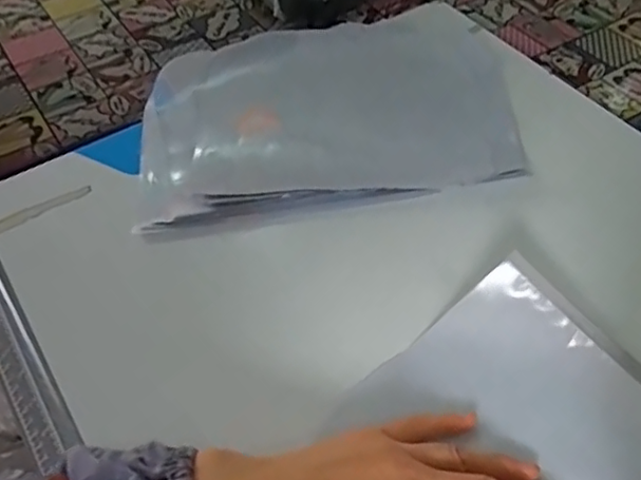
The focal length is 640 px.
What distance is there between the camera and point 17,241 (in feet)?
1.67

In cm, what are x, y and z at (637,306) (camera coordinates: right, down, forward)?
(21.2, 4.4, 41.1)

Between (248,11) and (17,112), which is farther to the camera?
(248,11)

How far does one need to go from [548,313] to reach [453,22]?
368mm

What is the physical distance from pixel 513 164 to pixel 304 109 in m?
0.18

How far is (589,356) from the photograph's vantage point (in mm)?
397

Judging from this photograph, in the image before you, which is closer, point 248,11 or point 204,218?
point 204,218

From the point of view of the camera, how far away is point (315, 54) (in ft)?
1.97

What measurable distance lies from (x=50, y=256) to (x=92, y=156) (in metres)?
0.11

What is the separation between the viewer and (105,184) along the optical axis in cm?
53.9

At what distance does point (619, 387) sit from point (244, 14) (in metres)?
0.53

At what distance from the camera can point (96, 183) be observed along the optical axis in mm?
540

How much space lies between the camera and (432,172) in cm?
51.2

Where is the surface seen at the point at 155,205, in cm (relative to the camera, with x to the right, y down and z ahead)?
(-12.8, -2.7, 50.7)

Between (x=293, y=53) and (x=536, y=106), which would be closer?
(x=536, y=106)

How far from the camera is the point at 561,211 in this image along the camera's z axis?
18.41 inches

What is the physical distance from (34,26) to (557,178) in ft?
1.83

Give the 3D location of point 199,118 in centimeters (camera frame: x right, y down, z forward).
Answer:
(-10.5, -10.5, 56.7)

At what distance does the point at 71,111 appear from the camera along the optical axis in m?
0.61

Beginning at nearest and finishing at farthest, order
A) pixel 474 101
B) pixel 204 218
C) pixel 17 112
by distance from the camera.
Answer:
pixel 204 218
pixel 474 101
pixel 17 112

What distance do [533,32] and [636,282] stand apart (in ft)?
1.11

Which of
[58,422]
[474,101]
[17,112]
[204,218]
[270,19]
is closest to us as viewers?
[58,422]

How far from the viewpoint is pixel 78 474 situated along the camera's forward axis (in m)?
0.31
